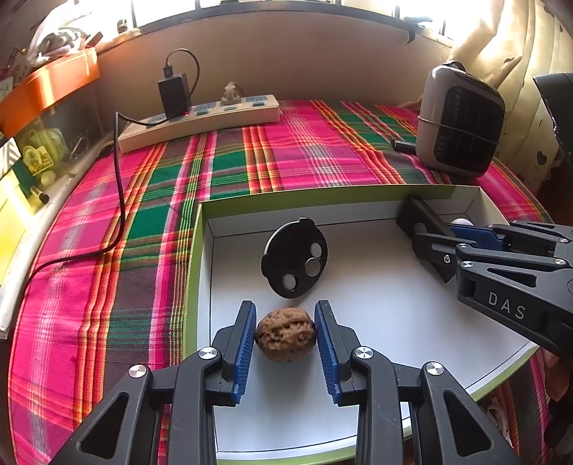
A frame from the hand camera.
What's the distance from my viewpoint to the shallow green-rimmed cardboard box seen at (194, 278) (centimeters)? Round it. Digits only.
11

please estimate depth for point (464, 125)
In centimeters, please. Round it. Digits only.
19

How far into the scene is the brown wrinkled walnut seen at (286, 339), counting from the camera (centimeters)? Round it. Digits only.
10

